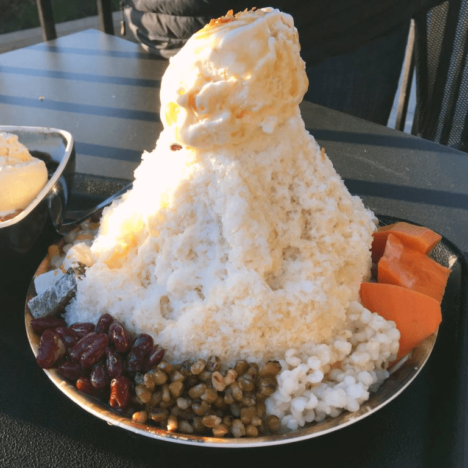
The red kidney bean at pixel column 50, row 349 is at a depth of 41 centimetres.
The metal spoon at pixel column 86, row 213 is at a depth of 58 centimetres.
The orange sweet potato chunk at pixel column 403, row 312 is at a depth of 43 centimetres.
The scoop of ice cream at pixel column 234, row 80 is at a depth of 39 centimetres.
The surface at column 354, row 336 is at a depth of 42 centimetres.
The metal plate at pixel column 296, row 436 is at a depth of 38 centimetres.
